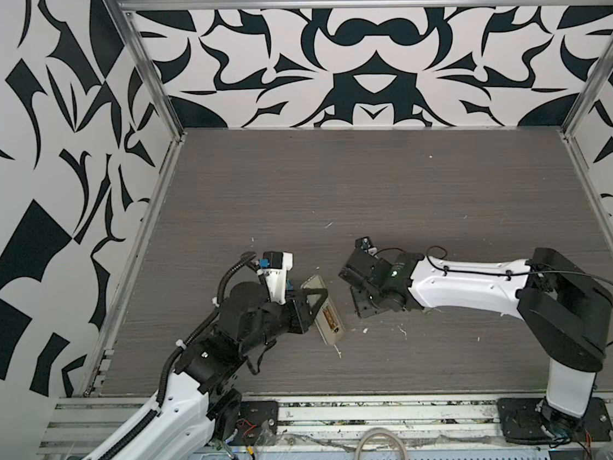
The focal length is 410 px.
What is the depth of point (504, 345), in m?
0.847
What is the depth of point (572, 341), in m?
0.463
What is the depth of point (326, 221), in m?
1.029
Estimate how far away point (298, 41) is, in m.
1.055
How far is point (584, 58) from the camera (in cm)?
109.5
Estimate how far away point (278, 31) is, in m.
1.035
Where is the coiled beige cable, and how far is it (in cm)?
(358, 452), 71.0 cm
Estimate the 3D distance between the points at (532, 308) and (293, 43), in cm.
84.0
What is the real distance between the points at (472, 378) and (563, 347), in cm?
38.2
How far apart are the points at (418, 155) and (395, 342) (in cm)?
52.1
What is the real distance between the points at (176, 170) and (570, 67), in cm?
113.0
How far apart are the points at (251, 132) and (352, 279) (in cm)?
68.7
